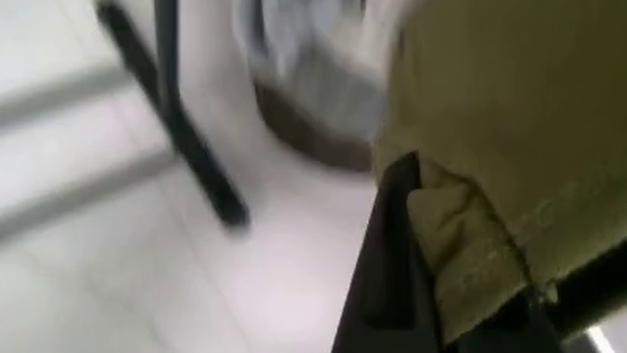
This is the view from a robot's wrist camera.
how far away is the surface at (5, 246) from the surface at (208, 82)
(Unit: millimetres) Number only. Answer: 351
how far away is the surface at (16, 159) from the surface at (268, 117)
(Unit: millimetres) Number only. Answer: 333
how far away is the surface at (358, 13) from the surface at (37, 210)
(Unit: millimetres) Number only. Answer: 509
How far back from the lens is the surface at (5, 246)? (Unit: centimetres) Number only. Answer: 68.4
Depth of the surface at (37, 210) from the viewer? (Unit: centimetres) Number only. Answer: 70.6
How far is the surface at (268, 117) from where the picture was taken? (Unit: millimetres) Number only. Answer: 782
